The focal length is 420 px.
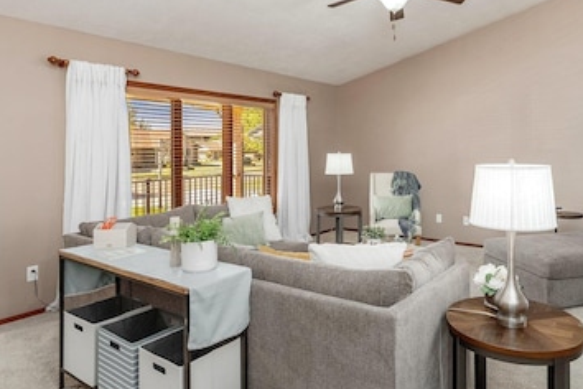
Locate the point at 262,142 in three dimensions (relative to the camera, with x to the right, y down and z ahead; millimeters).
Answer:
(-356, -744, 5938)

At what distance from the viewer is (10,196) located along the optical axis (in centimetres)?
374

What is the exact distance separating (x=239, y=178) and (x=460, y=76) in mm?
3304

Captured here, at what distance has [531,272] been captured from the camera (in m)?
3.54

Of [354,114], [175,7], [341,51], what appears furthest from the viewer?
[354,114]

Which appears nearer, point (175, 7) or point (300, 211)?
point (175, 7)

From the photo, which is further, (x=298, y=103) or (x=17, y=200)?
(x=298, y=103)

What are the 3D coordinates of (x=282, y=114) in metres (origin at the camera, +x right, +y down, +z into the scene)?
(-0.09, -1.12, 5.83)

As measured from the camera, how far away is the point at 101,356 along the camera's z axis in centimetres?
244

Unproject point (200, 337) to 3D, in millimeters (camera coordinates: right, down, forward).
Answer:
(-363, 586, 1944)

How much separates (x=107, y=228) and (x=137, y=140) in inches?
79.6

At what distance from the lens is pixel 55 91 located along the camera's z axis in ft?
12.6

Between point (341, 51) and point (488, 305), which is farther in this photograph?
point (341, 51)

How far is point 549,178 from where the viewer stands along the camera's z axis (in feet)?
5.41

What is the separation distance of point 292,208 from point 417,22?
295 cm

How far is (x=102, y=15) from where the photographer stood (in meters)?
3.69

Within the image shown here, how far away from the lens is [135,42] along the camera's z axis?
4289mm

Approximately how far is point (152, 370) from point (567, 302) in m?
3.23

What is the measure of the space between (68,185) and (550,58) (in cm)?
529

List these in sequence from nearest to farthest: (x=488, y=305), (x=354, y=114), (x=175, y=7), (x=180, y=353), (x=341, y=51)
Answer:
(x=488, y=305) → (x=180, y=353) → (x=175, y=7) → (x=341, y=51) → (x=354, y=114)

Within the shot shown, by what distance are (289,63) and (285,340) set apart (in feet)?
13.8

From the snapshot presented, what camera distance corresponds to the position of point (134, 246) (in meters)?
2.82

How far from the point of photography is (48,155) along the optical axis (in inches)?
153
